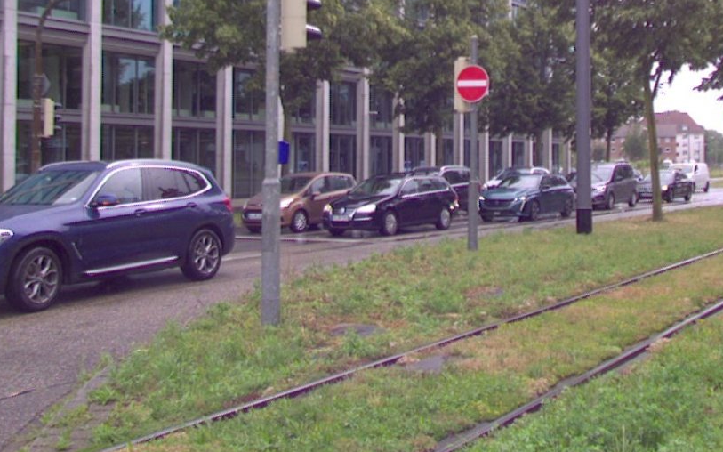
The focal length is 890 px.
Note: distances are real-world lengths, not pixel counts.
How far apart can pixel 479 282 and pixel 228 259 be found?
3.78 m

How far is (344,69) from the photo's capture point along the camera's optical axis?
30927 millimetres

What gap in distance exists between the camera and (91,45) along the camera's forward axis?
36072 millimetres

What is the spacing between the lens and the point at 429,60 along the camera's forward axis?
128 ft

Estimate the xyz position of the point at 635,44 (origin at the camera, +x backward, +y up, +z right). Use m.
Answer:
(-20.88, 4.29, 6.66)

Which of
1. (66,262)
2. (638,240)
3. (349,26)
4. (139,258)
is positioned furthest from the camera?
(349,26)

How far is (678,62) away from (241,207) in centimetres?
1417

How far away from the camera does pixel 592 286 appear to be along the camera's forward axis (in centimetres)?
1144

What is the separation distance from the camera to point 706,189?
185ft

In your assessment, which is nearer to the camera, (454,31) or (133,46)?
(454,31)

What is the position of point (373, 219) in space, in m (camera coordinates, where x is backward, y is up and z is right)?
(-20.94, 0.17, 0.32)

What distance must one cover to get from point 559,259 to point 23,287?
27.8 feet

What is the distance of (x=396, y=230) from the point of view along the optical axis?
21247mm

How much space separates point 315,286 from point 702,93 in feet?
78.5

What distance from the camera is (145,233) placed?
38.2ft

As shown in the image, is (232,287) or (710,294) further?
(232,287)

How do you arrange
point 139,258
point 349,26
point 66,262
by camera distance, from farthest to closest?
point 349,26 > point 139,258 > point 66,262

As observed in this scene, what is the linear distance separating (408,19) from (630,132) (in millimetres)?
23263

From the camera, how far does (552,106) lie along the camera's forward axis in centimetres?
4491

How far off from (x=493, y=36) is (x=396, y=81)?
539 centimetres

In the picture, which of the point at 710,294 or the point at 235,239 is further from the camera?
the point at 235,239

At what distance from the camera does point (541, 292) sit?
10.6 meters

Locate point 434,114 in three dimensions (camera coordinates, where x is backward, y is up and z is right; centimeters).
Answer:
(-3754, 462, 316)
